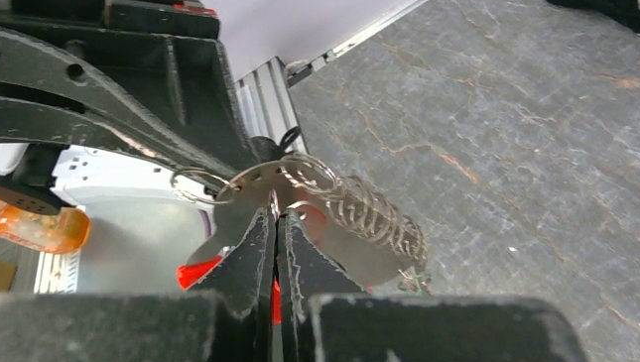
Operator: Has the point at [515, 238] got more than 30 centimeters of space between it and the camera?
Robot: Yes
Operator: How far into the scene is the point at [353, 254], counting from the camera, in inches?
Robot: Seen from the camera, the point at [353, 254] lies at a depth of 7.2 inches.
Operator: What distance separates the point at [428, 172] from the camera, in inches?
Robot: Looking through the camera, the point at [428, 172] is about 19.5 inches away.
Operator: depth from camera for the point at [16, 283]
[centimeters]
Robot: From the lens, the point at [16, 283] is about 220.2 centimeters away.
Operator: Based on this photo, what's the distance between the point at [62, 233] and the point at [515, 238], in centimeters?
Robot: The real-world distance between the point at [62, 233] and the point at [515, 238] is approximately 68.0 centimeters.
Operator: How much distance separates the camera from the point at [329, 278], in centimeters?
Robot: From the viewpoint of this photo, the point at [329, 278] is 8.8 centimeters away.
